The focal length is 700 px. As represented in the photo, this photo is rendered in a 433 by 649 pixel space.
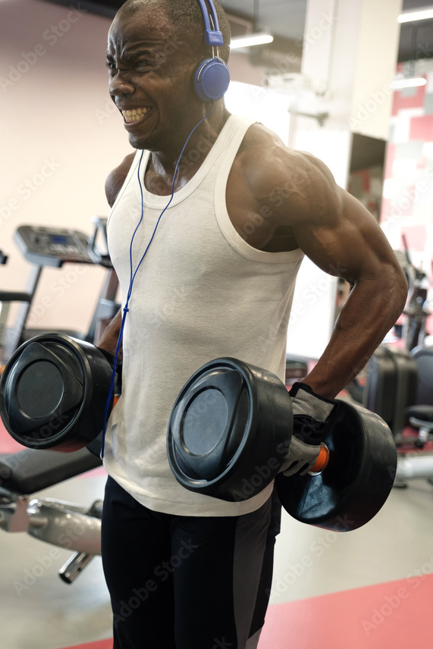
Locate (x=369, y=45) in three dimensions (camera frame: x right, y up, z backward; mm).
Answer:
(1390, 2529, -6367)

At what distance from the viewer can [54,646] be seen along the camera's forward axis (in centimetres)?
210

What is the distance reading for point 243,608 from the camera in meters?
1.14

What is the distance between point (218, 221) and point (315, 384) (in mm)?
308

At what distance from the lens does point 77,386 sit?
1254 mm

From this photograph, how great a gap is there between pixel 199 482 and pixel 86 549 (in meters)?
1.58

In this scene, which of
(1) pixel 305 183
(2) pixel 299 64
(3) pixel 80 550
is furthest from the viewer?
(2) pixel 299 64

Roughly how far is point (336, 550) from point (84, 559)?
1134 millimetres

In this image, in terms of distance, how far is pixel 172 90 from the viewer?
3.81 ft

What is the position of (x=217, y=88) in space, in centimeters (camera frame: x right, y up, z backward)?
(0, 39, -115)

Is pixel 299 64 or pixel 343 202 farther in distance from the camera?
pixel 299 64

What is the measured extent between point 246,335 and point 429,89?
31.5ft

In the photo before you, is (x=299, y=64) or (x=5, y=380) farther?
(x=299, y=64)

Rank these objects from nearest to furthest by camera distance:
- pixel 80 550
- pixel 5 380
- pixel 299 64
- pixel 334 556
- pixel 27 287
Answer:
pixel 5 380
pixel 80 550
pixel 334 556
pixel 27 287
pixel 299 64

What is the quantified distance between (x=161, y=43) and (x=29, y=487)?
5.10 ft

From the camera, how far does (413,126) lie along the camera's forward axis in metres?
9.86

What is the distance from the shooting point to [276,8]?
8.82 m

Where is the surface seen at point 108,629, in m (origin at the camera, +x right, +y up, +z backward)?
(-0.35, -0.98, -2.23)

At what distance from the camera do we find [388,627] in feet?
7.83

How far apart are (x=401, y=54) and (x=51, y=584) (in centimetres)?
946

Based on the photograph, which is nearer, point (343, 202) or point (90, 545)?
point (343, 202)

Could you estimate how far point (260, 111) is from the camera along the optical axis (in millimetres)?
8028

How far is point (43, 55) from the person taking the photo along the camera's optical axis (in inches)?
302
